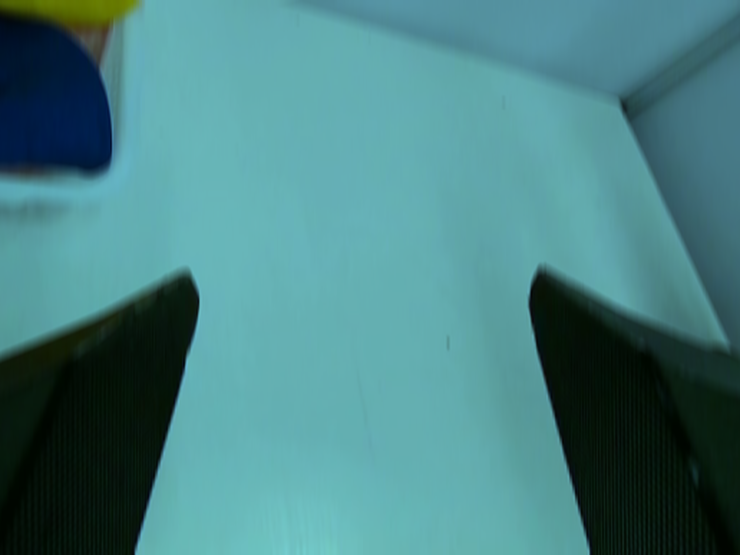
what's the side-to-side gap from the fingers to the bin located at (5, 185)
Left: 210 millimetres.

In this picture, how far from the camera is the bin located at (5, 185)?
Around 324 millimetres.

